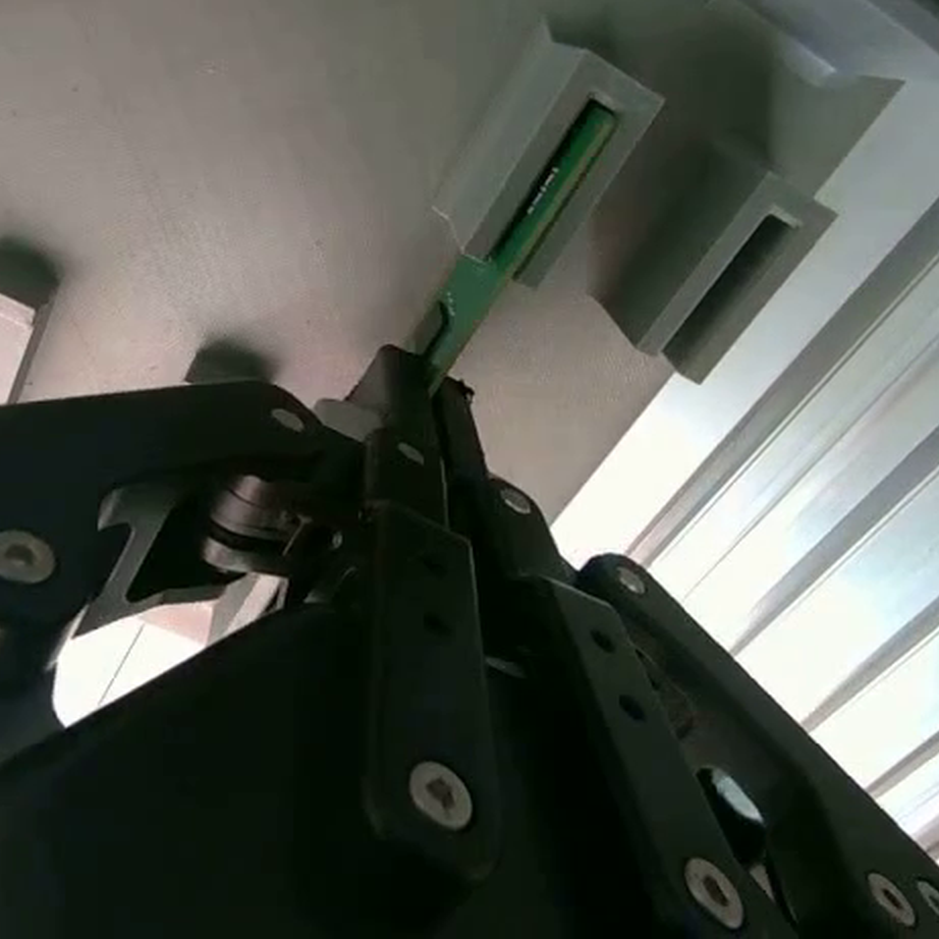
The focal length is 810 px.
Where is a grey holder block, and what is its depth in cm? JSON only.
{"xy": [555, 78], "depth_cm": 12.6}
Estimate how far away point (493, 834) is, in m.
0.064
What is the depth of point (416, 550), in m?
0.095
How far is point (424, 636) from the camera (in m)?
0.082
